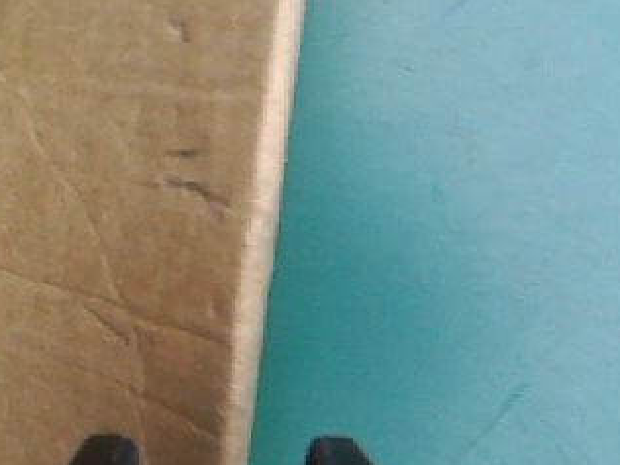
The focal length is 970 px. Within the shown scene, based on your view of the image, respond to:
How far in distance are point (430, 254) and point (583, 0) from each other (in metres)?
0.069

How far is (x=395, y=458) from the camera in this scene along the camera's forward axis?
0.810ft

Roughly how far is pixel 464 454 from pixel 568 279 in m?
0.050

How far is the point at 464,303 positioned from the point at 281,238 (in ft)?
0.156

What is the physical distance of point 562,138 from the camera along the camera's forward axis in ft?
0.791

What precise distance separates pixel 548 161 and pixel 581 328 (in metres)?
0.041

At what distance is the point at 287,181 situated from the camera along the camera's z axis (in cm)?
24.3

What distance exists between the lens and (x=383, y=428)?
24.6 centimetres

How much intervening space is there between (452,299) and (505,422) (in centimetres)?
3.3

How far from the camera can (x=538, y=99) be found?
241 millimetres

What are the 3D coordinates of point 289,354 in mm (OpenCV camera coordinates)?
(-5, 31, 246)

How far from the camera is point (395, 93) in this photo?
242 mm

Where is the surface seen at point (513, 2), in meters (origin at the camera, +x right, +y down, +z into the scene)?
(0.048, -0.055, 0.240)

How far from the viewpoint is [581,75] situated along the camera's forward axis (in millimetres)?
240

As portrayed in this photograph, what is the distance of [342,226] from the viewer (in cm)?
24.4

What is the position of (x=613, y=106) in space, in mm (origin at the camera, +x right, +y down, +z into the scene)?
(71, -30, 240)

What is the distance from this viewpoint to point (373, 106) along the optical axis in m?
0.242

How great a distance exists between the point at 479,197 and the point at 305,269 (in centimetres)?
4.6
